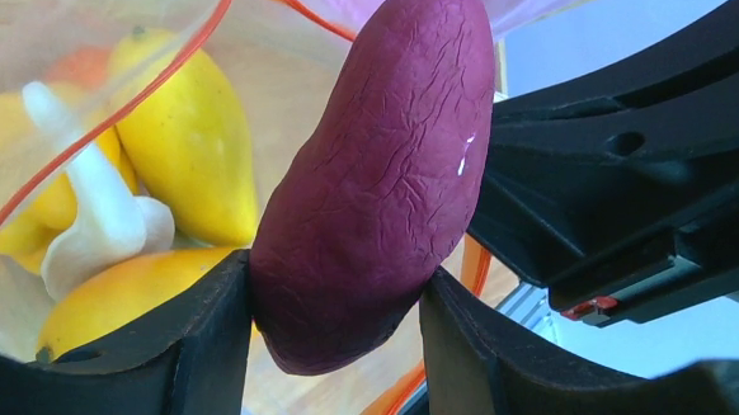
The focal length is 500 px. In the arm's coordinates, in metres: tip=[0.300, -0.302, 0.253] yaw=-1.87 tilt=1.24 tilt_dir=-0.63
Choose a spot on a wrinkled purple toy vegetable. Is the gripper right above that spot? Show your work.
Wrinkled purple toy vegetable: pixel (373, 203)
Spot straight below the gripper: (337, 270)
Gap right in the picture: about -0.021 m, after correcting for the viewing angle (in raw pixels, the point is right of the landing spot)
Gap up in the picture: about 0.011 m
Picture right, in the arm's axes = (cos(yaw), sin(yaw)) = (cos(-1.87), sin(-1.87)) = (-0.295, -0.956)
Picture up, in the arm's axes = (-sin(yaw), cos(yaw)) = (0.956, -0.295)
Move = gap right * picture right + gap up * picture up = -0.021 * (-0.295, -0.956) + 0.011 * (0.956, -0.295) = (0.017, 0.017) m
Goal = tip + move = (0.300, -0.302) + (0.017, 0.017) = (0.317, -0.285) m
Distance to move = sqrt(0.017^2 + 0.017^2) = 0.024 m
Lined up (within 0.02 m)? 0.024 >= 0.02, so no
